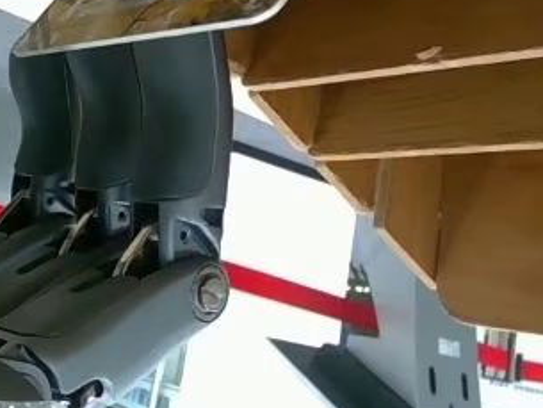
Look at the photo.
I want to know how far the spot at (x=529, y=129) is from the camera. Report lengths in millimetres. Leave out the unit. 149
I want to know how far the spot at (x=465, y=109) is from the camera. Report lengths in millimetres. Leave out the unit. 159
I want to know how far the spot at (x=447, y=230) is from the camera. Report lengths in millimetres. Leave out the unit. 215
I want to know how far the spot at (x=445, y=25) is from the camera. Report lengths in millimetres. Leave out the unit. 139
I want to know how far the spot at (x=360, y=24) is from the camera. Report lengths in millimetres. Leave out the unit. 153
